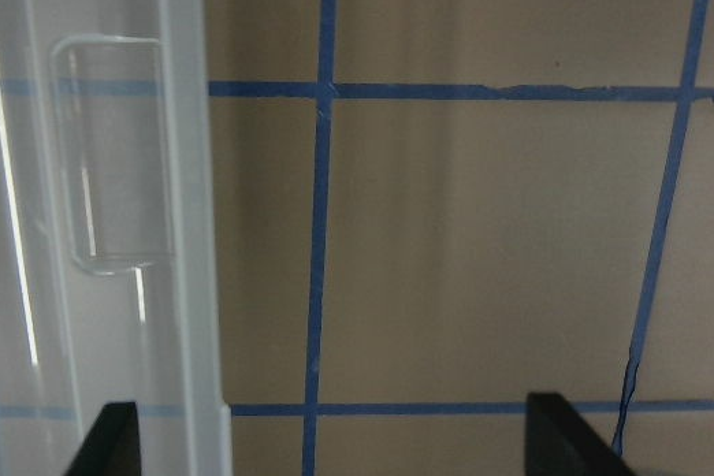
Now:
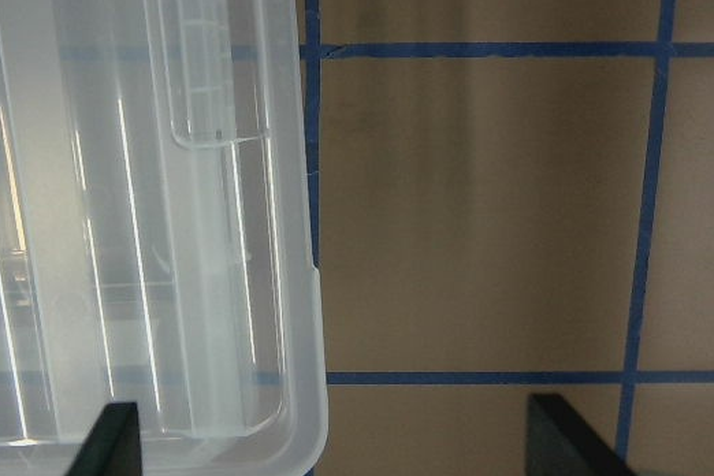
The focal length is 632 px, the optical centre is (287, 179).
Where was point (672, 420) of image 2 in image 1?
[358, 448]
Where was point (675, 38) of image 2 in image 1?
[335, 79]
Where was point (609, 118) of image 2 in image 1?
[272, 159]
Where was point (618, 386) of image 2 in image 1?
[302, 417]
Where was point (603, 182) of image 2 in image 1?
[271, 223]
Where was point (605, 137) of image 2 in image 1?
[269, 178]
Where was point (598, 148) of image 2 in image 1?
[263, 189]
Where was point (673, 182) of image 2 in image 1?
[343, 223]
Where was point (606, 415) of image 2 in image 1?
[292, 443]
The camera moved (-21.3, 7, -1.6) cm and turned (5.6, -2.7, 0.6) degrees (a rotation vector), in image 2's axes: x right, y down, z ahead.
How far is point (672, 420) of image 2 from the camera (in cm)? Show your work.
Same point in image 1: (358, 448)
Lens distortion: small
With the camera's turn undone = (358, 448) rotated by (-5.6, 2.7, -0.6) degrees = (396, 526)
Disparity in x = 396 - 672 = -276 px
Pixels from centre = 396 - 287 = 109 px
Depth = (focal length × move right - pixels from centre × move ahead) / disparity = (632 × (-21.3) - 109 × (-1.6)) / (-276) = (-13461.6 - (-174.4)) / (-276) = -13287.2 / (-276) = 48.1 cm
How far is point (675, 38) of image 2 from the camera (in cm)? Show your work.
Same point in image 1: (335, 79)
Lens distortion: small
With the camera's turn undone = (335, 79) rotated by (-5.6, 2.7, -0.6) degrees = (364, 141)
Disparity in x = 364 - 675 = -311 px
Pixels from centre = 364 - 287 = 77 px
Depth = (focal length × move right - pixels from centre × move ahead) / disparity = (632 × (-21.3) - 77 × (-1.6)) / (-311) = (-13461.6 - (-123.2)) / (-311) = -13338.4 / (-311) = 42.9 cm
